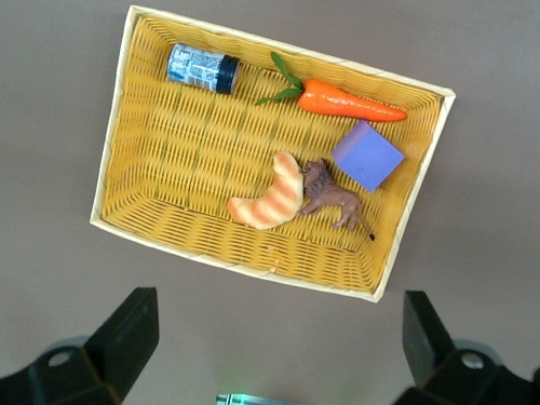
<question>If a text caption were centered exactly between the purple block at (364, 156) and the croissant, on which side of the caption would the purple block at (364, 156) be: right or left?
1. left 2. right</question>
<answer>2</answer>
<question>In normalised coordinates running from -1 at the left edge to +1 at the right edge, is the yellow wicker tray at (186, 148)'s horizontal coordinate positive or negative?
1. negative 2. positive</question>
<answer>1</answer>
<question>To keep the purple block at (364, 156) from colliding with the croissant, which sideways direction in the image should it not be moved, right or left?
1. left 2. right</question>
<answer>1</answer>
